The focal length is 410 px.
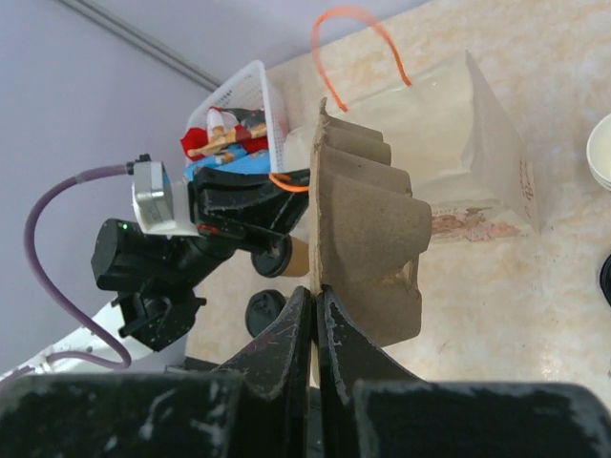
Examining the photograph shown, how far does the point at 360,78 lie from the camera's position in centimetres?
81.0

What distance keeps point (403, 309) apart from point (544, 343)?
41.3 cm

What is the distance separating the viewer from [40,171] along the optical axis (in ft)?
2.70

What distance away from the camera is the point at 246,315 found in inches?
27.83

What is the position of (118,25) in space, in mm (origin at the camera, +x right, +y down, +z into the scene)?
(-410, -449, 929)

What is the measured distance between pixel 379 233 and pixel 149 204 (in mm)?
246

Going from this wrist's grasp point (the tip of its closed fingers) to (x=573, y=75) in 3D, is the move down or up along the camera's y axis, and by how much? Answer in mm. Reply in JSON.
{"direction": "up", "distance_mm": 232}

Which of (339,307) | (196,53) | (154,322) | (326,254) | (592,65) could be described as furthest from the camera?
(196,53)

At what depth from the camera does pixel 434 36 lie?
716 millimetres

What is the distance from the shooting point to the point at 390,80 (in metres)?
0.76

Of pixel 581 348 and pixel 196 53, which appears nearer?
pixel 581 348

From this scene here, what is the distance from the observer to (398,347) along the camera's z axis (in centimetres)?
61.8

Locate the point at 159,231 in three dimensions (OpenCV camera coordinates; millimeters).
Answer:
(-129, 2, 373)

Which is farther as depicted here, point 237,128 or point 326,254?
point 237,128

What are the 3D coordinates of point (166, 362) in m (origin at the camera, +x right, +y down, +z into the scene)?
(-0.330, 0.318, 0.997)

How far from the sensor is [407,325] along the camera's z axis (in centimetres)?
18.3

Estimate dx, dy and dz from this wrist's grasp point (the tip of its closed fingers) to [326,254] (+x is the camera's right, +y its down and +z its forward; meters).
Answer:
(0.004, -0.012, 0.002)

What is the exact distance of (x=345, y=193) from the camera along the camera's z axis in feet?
0.53

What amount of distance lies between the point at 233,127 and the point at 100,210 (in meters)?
0.33

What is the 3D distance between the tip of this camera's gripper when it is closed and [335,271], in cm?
1.0

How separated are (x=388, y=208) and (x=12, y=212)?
84.1 centimetres

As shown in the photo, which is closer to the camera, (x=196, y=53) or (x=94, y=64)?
(x=94, y=64)

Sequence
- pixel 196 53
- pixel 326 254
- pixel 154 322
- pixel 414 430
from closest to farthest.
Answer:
pixel 414 430 → pixel 326 254 → pixel 154 322 → pixel 196 53

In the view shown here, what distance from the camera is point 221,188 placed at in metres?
0.40

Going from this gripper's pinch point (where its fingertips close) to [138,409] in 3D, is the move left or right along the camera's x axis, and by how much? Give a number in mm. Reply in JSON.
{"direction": "left", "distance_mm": 17}

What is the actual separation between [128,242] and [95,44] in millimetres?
713

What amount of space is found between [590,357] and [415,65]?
536 millimetres
